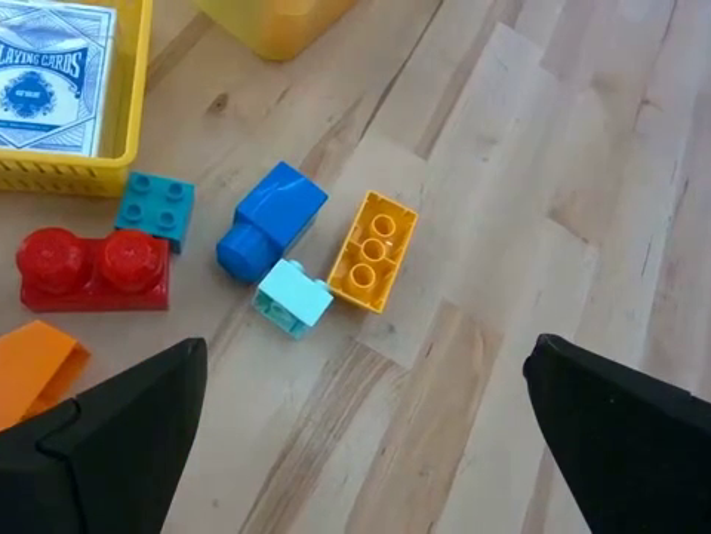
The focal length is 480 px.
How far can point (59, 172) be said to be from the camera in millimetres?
203

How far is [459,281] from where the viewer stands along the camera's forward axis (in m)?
0.291

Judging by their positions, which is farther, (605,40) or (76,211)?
(605,40)

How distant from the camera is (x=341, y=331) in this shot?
0.848 feet

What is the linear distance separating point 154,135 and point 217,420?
0.160 meters

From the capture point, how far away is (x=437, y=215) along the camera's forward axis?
30.2cm

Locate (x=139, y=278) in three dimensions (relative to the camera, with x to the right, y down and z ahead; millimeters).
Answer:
(-94, 5, 203)

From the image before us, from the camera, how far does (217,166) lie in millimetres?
269

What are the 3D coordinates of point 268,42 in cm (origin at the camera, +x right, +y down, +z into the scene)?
(-5.3, -13.6, 28.8)

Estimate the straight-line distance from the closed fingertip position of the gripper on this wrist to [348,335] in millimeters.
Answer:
150

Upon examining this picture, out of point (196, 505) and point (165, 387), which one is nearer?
point (165, 387)

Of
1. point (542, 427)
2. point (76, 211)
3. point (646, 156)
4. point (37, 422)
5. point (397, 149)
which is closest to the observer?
point (37, 422)

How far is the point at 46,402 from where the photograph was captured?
191mm

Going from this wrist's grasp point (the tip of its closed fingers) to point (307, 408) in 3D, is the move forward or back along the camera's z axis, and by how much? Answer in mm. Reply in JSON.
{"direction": "forward", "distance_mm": 130}

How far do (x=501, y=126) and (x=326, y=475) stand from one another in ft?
0.840

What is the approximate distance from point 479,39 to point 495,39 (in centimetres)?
1.4

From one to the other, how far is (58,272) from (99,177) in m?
0.047

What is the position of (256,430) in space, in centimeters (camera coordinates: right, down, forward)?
(-4.8, 7.9, 22.9)

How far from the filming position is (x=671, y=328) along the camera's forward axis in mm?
326

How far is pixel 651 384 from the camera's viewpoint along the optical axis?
0.267 ft

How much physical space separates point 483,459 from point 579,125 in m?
0.253

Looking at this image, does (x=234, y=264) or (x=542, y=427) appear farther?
(x=234, y=264)

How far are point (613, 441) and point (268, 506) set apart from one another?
182 mm

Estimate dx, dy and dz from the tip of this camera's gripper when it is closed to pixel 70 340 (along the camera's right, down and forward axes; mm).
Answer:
(-120, 10, 79)

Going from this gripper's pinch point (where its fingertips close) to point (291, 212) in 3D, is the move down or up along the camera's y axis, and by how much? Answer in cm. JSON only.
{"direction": "up", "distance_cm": 4.7}

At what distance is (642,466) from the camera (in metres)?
0.075

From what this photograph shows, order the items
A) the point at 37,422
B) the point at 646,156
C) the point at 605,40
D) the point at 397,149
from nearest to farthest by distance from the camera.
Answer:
the point at 37,422 < the point at 397,149 < the point at 646,156 < the point at 605,40
